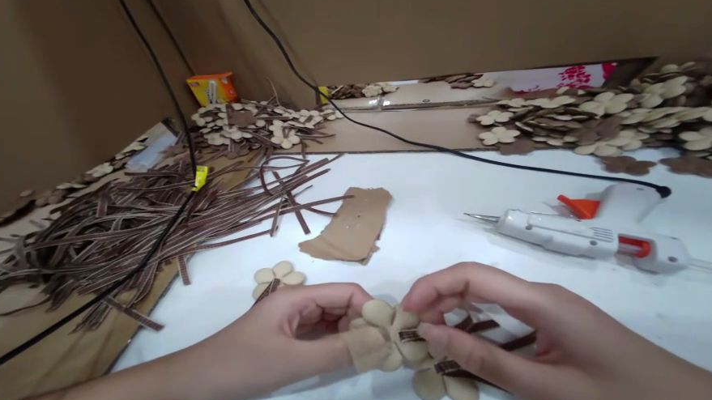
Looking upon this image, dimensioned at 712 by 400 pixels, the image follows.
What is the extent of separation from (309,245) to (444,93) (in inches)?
19.91

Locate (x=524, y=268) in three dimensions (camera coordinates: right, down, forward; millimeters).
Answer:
(134, 73, 215)

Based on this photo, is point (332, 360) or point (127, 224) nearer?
point (332, 360)

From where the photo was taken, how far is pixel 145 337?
0.182 metres

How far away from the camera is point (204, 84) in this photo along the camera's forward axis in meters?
0.441

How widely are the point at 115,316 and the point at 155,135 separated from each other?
17.80 inches

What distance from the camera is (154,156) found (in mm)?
412

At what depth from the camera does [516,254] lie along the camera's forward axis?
226mm

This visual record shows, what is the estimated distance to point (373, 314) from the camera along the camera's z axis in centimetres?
13.9

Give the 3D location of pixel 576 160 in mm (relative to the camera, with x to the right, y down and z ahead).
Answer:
(259, -61, 331)

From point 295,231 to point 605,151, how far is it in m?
0.379

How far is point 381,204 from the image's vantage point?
0.283 meters

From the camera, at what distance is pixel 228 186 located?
327mm

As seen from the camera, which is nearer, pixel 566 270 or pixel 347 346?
pixel 347 346

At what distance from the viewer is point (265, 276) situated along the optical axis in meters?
0.219

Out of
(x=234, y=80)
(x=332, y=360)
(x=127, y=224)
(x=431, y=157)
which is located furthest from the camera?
(x=234, y=80)

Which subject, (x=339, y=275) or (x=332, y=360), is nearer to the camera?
(x=332, y=360)

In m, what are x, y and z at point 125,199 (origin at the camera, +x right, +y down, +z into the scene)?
(-0.281, 0.000, 0.287)

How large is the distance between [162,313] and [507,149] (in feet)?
1.456

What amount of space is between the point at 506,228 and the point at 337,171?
0.212m

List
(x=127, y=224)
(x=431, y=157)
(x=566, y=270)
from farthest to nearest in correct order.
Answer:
(x=431, y=157) > (x=127, y=224) > (x=566, y=270)

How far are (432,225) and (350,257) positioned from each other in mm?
91

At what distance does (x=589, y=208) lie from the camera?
246 millimetres
